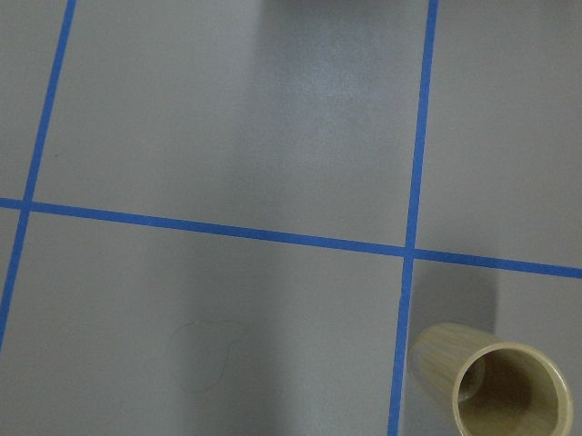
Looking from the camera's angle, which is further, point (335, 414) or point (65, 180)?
point (65, 180)

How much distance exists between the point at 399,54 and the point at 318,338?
30.9 cm

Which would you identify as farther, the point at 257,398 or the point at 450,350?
the point at 257,398

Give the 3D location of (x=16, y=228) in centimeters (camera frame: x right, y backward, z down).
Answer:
(-28.6, -43.5, 1.2)

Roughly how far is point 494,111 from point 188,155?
32.3cm

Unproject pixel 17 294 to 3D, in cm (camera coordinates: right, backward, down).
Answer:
(-27.9, -42.6, 8.0)

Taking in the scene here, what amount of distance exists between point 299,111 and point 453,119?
0.16m

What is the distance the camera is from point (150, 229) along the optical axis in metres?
0.43

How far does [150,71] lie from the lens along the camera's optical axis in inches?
17.87

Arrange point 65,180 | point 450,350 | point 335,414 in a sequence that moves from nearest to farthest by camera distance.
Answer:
point 450,350
point 335,414
point 65,180

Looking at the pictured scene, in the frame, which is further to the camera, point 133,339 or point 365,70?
point 365,70

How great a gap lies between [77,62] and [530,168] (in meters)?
0.49

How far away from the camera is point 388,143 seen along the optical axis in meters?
0.44

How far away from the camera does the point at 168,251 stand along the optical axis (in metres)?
0.43

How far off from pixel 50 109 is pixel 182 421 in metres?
0.35

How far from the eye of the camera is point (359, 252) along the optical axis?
423 millimetres

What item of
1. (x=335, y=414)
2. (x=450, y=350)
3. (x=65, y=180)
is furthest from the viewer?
(x=65, y=180)

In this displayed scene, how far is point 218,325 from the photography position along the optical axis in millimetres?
417

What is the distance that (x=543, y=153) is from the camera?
1.416 feet

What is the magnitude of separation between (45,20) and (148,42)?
12.2cm

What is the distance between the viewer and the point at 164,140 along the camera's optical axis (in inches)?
17.46

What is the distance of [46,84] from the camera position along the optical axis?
455 mm

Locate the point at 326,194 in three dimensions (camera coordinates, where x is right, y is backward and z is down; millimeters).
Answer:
(35, -432, -22)
